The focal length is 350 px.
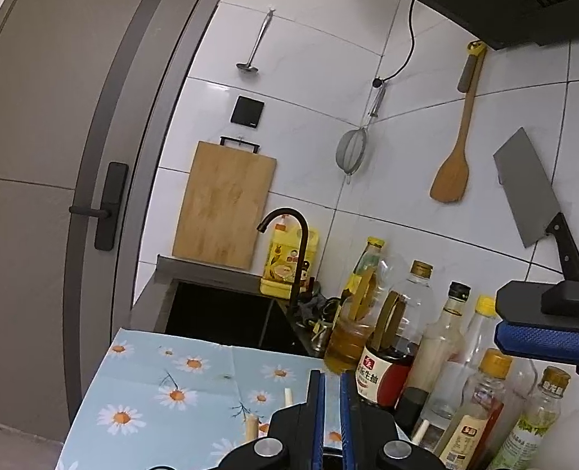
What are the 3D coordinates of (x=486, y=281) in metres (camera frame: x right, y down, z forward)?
(0.302, 0.064, 0.472)

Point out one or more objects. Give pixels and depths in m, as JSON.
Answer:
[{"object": "cutting board", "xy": [225, 203], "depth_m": 1.079}]

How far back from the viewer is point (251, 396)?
0.49 metres

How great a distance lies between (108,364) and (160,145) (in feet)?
2.48

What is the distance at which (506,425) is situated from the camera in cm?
30.4

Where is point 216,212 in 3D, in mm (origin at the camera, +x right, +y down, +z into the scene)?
(-227, -75, 1077)

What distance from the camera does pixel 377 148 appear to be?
97.9cm

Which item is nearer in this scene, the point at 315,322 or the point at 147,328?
the point at 147,328

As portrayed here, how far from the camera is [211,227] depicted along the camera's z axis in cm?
107.9

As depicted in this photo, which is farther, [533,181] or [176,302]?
[176,302]

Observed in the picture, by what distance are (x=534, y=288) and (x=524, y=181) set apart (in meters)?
0.42

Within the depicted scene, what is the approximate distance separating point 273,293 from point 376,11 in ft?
3.63

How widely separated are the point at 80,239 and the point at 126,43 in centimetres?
67.3

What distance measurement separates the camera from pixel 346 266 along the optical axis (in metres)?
0.98

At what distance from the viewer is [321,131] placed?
112.3 centimetres

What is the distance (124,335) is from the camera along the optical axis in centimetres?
57.2

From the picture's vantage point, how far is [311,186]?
1.15 meters

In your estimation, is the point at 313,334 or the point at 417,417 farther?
the point at 313,334
